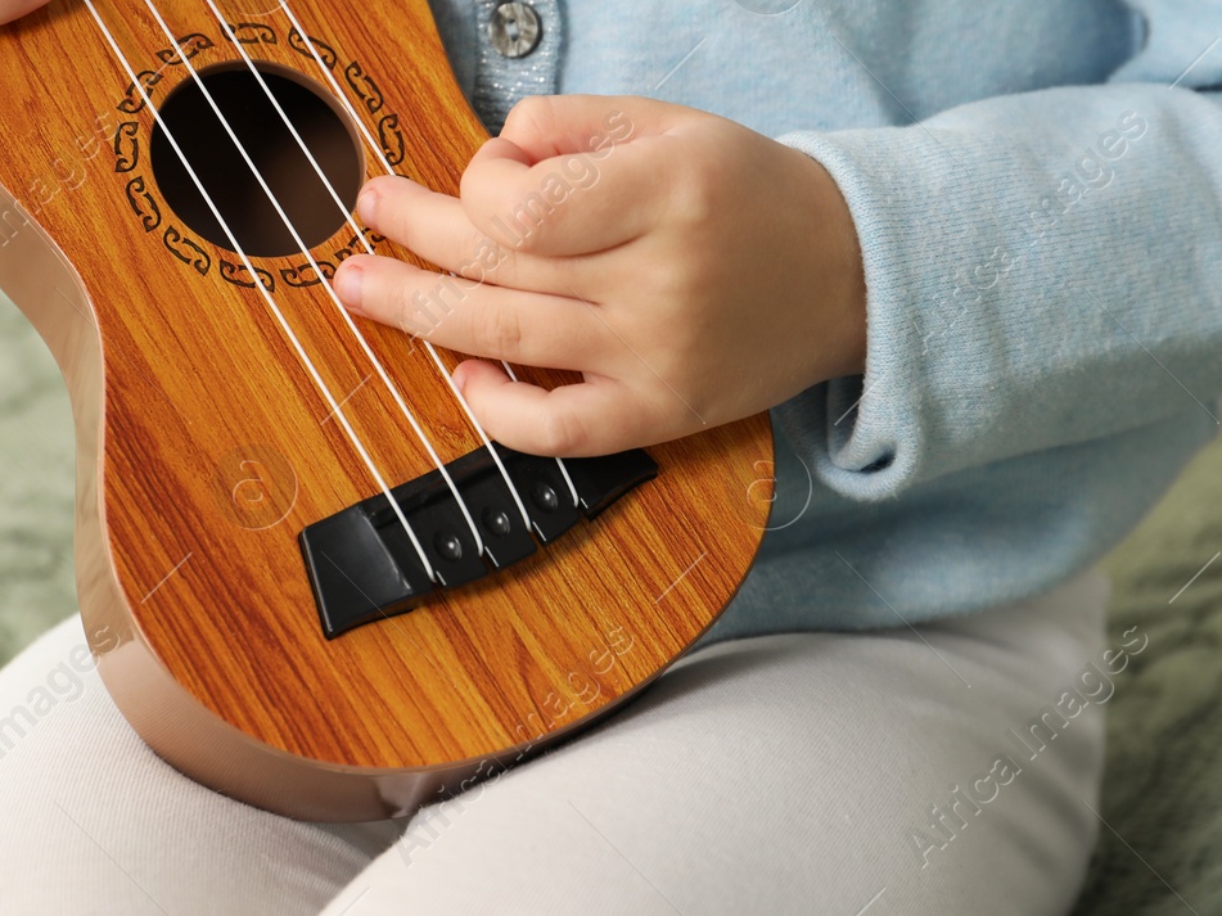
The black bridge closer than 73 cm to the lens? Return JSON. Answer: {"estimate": true}
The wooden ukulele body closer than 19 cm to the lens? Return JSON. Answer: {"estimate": false}
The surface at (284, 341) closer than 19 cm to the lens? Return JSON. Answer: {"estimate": false}
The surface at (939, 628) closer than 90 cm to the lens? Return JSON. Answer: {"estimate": true}
